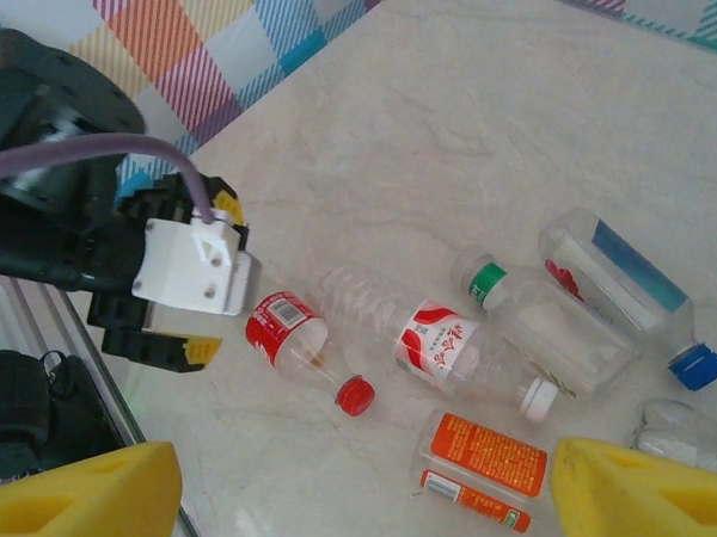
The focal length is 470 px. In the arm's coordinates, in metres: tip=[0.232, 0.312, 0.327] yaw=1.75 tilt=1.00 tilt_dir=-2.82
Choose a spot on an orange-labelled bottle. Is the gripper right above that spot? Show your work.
Orange-labelled bottle: pixel (488, 460)
Where the gripper would land: (454, 532)
Error right in the picture ≈ 0.031 m
Error up in the picture ≈ 0.041 m
Picture right, in the arm's axes = (cos(yaw), sin(yaw)) = (cos(1.75), sin(1.75)) = (-0.178, 0.984)
Picture up, in the arm's axes = (-sin(yaw), cos(yaw)) = (-0.984, -0.178)
Move = error right × picture right + error up × picture up = 0.031 × (-0.178, 0.984) + 0.041 × (-0.984, -0.178) = (-0.046, 0.023) m
Goal = tip + move = (0.232, 0.312) + (-0.046, 0.023) = (0.186, 0.335) m
Length of the move = √((-0.046)² + 0.023²) = 0.051 m
Lined up (within 0.02 m)? 0.051 ≥ 0.02, so no
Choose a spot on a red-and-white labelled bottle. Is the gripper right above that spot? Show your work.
Red-and-white labelled bottle: pixel (440, 346)
Where the gripper would land: (454, 532)
Error right in the picture ≈ 0.006 m (as if seen from straight overhead; perspective puts the point's pixel left of the landing spot)
Error up in the picture ≈ 0.125 m
Picture right, in the arm's axes = (cos(yaw), sin(yaw)) = (cos(1.75), sin(1.75)) = (-0.178, 0.984)
Picture up, in the arm's axes = (-sin(yaw), cos(yaw)) = (-0.984, -0.178)
Move = error right × picture right + error up × picture up = 0.006 × (-0.178, 0.984) + 0.125 × (-0.984, -0.178) = (-0.124, -0.016) m
Goal = tip + move = (0.232, 0.312) + (-0.124, -0.016) = (0.108, 0.296) m
Length of the move = √((-0.124)² + (-0.016)²) = 0.125 m
Lined up (within 0.02 m)? 0.125 ≥ 0.02, so no
